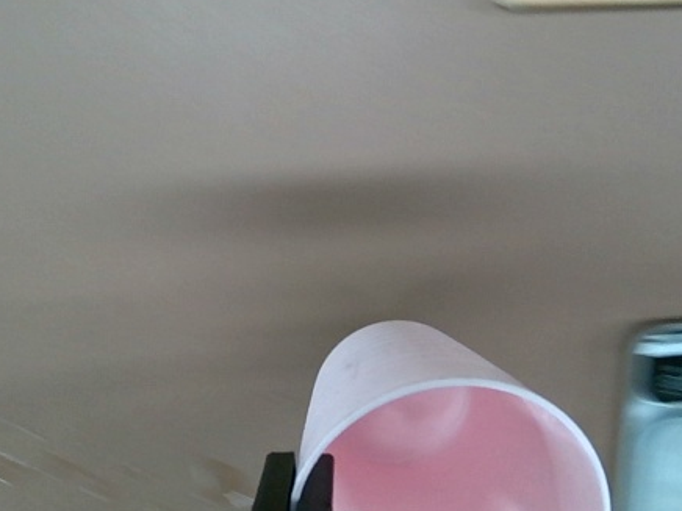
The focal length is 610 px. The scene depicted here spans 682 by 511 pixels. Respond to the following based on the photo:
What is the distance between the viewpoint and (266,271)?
347 mm

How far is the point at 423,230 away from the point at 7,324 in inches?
9.66

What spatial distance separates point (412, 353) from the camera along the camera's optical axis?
0.597 ft

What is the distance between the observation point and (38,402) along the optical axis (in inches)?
14.18

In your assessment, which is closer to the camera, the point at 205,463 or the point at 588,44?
the point at 588,44

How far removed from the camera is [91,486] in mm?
377

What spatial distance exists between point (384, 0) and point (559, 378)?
0.803 ft

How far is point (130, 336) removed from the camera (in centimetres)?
35.3

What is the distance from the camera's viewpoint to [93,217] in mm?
333

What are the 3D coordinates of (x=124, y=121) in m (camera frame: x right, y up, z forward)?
(-0.115, 0.071, 0.321)

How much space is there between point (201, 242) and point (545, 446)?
222 millimetres

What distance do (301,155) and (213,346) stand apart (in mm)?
123

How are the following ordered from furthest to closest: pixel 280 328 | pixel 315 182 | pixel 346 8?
pixel 280 328 > pixel 315 182 > pixel 346 8

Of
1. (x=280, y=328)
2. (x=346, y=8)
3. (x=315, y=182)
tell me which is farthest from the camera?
(x=280, y=328)

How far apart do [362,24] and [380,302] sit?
15.4 cm

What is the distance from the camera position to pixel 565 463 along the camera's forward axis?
0.551ft

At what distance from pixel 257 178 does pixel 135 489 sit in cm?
21.3

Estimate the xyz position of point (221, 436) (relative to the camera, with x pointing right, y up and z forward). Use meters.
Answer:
(-0.074, -0.112, 0.373)

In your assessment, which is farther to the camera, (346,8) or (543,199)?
(543,199)

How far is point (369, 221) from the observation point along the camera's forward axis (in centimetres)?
34.3

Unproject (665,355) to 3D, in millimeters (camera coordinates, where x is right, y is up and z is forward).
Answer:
(190, -58, 353)

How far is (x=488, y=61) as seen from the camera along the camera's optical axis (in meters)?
0.323

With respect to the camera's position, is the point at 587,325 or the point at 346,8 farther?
the point at 587,325
